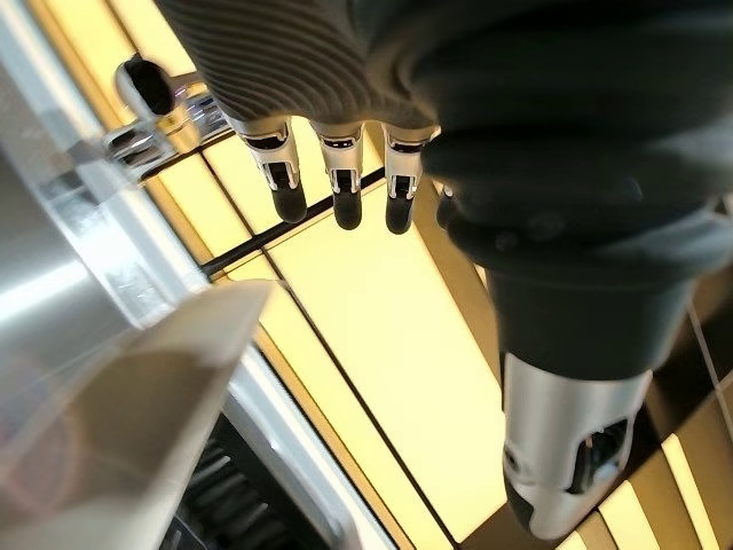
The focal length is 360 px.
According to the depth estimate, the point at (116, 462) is 5 in from the camera.
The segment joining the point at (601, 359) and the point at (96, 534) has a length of 6 in.
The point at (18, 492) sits 5 in from the camera.
